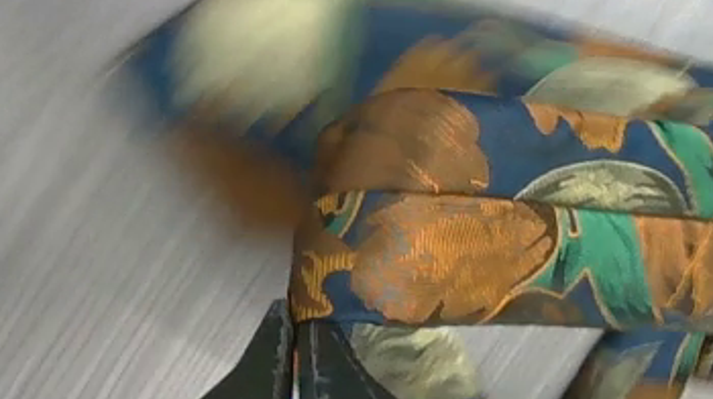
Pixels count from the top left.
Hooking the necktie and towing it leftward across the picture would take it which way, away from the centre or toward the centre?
toward the centre
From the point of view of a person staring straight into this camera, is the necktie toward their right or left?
left
